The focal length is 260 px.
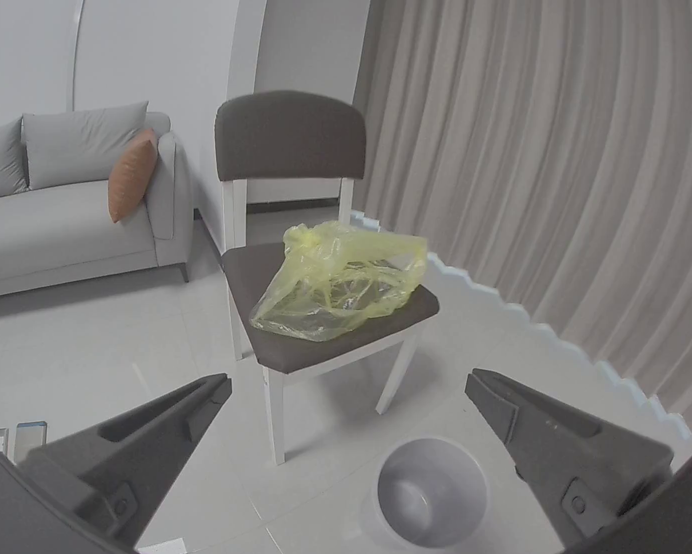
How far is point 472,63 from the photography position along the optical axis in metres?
1.109

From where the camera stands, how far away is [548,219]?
106.8 cm

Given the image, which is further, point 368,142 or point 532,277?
point 368,142

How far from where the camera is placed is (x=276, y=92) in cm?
49.6

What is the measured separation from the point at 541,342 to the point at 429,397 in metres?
0.765

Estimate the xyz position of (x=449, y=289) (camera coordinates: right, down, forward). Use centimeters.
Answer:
(59.9, 7.7, 144.7)

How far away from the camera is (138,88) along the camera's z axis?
0.994 meters

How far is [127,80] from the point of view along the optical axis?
927 millimetres

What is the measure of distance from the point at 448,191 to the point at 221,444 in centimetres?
166.7

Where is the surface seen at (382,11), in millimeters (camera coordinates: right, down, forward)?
(305, -2058, 1391)

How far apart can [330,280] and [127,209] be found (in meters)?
0.839

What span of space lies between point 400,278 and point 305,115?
43.5 centimetres

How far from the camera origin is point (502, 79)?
101.2cm

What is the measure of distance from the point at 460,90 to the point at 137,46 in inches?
76.57

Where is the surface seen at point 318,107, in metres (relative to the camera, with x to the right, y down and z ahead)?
(-0.066, -0.411, 0.546)

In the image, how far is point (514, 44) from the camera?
2.938 feet

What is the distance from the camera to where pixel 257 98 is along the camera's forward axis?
479 mm

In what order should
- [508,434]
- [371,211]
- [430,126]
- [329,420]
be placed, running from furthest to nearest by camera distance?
[371,211], [430,126], [329,420], [508,434]

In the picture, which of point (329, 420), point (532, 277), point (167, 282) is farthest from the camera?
point (532, 277)

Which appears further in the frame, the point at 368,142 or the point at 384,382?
the point at 368,142

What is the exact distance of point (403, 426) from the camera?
2.409ft

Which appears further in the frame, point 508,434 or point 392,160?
point 392,160

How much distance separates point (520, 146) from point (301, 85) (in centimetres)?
151.7
